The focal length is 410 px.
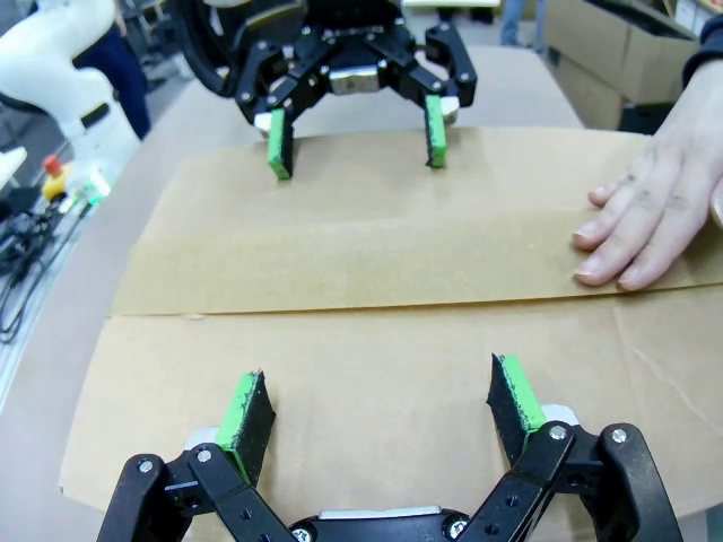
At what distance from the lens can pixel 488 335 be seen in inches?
6.48

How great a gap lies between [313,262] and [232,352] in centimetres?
6.0

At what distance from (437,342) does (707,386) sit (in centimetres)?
11.9

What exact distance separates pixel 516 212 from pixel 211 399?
17.2 centimetres

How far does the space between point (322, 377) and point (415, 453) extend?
45mm

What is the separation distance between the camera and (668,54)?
3.379ft

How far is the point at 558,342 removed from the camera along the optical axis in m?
0.148

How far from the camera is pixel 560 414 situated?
0.324 feet

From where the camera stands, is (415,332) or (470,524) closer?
(470,524)

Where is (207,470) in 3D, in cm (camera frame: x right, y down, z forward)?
(-3.6, 4.5, 8.5)

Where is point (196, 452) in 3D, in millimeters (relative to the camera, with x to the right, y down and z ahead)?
(-41, 43, 91)

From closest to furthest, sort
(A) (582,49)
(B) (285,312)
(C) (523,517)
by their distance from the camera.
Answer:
(C) (523,517), (B) (285,312), (A) (582,49)

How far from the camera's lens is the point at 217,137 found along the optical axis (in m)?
0.506

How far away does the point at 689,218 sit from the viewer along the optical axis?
148mm

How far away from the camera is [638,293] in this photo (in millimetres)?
167

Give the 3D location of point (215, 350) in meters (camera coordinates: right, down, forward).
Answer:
(-0.062, 0.030, 0.167)

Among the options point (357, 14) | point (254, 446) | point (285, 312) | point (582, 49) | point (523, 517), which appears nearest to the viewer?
point (523, 517)

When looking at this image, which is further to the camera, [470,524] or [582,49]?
[582,49]

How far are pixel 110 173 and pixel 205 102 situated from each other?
21.5 cm

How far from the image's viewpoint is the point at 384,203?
0.220 m

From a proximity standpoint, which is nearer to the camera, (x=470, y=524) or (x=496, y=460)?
(x=470, y=524)

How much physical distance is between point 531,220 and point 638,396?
0.349 feet

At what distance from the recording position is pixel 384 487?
12.3cm
